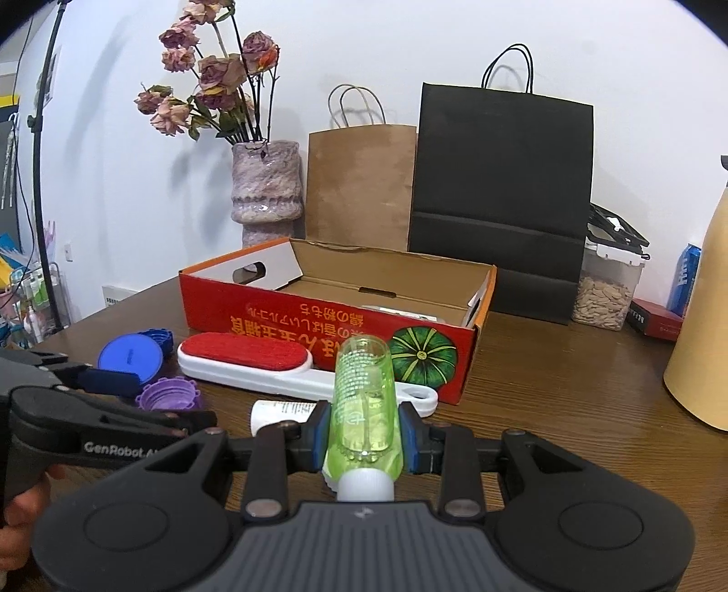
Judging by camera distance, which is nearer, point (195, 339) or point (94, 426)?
point (94, 426)

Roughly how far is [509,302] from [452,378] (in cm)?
25.6

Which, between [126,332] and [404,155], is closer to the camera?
[126,332]

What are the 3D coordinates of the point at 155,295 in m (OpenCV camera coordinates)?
(-0.350, -0.055, 0.485)

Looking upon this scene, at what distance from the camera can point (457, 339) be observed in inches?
9.60

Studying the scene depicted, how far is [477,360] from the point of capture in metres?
0.338

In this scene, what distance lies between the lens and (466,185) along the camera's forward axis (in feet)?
1.396

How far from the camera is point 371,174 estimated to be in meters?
0.507

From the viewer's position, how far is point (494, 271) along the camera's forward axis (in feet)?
1.294

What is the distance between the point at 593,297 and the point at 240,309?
1.551 ft

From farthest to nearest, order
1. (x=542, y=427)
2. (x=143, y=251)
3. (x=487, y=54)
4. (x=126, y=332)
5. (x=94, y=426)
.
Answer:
(x=143, y=251) → (x=487, y=54) → (x=126, y=332) → (x=542, y=427) → (x=94, y=426)

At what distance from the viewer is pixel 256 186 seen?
520 millimetres

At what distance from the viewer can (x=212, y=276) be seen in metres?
0.394

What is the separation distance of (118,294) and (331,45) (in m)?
1.076

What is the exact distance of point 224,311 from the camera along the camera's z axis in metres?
0.335

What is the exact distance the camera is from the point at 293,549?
45mm

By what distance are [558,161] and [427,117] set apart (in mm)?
194

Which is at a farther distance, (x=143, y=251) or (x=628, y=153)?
(x=143, y=251)

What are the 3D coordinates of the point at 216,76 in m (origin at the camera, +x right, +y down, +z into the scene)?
(-0.228, -0.385, 0.372)

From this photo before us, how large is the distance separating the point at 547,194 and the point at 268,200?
441 mm

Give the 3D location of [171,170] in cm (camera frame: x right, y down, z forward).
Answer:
(-51.7, -42.2, 72.1)

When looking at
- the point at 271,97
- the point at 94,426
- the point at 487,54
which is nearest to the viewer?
the point at 94,426

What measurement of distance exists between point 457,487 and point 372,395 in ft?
0.248
